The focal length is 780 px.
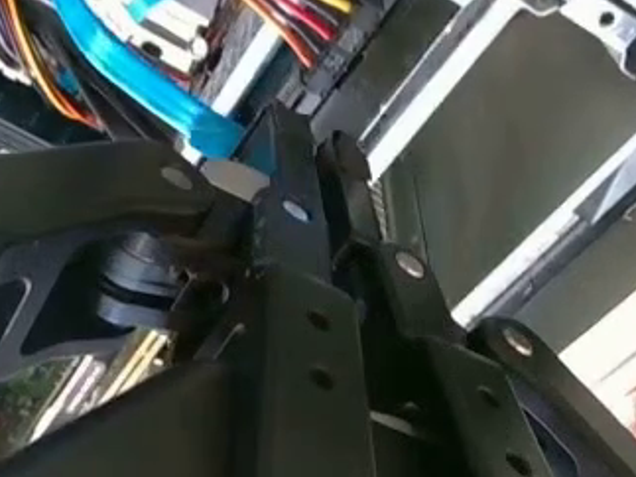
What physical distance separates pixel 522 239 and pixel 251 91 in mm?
75

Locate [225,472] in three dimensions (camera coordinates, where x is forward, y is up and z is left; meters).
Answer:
(0.077, -0.023, 0.009)

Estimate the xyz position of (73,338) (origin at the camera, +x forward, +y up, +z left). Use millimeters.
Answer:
(107, -14, 34)

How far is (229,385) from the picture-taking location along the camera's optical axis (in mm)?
88

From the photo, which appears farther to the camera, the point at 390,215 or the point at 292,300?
the point at 390,215

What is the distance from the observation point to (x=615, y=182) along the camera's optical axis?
179 mm

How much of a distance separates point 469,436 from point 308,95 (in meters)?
0.111

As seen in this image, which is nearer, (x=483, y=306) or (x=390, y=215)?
(x=483, y=306)

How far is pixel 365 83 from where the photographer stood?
18.3 cm

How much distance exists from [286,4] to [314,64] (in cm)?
1.4

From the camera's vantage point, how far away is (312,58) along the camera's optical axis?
172mm

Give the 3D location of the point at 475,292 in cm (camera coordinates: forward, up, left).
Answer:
(20.2, -1.4, -3.9)

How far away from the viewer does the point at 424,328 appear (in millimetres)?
118

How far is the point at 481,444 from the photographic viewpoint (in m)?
0.090

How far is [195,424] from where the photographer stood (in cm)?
8.1

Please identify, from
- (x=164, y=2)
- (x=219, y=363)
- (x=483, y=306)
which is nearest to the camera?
(x=219, y=363)

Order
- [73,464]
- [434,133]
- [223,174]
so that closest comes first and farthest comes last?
[73,464] < [223,174] < [434,133]

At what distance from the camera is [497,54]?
311 millimetres

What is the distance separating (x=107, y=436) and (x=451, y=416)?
41 millimetres

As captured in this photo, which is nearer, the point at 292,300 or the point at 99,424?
the point at 99,424

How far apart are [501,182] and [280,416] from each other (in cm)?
18.8

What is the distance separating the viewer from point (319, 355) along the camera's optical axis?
0.292 ft

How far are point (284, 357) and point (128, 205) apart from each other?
0.109 ft
